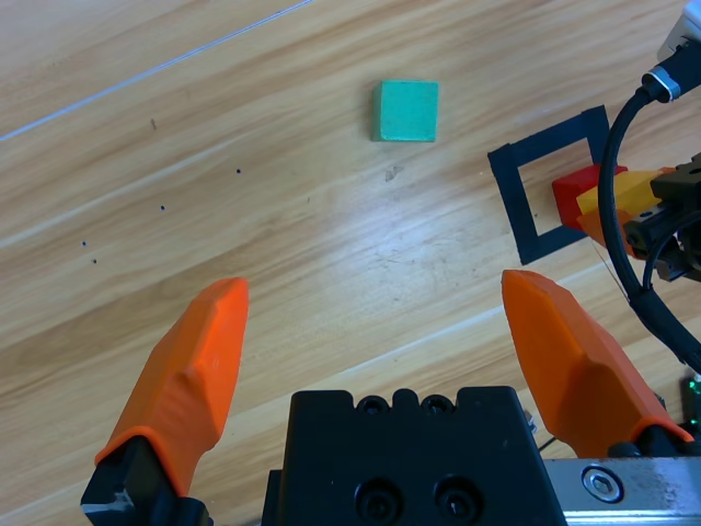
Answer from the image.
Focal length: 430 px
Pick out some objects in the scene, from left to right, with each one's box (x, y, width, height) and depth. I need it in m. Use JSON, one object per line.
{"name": "green cube", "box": [374, 80, 65, 61], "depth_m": 0.295}
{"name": "black square frame", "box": [487, 105, 122, 160], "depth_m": 0.349}

